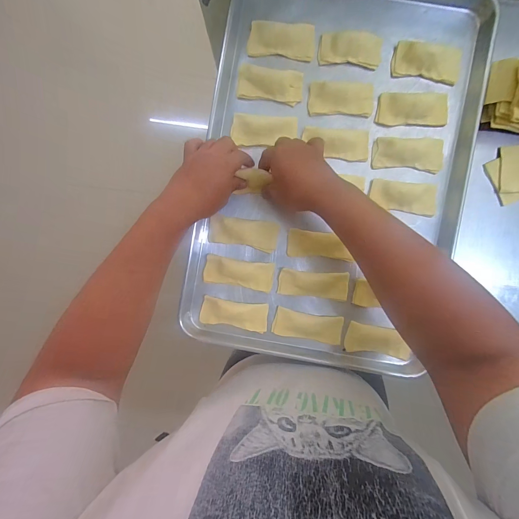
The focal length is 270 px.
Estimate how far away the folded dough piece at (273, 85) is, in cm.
43.1
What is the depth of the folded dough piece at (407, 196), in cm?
42.6
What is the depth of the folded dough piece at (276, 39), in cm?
43.0
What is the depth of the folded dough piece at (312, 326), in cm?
43.5
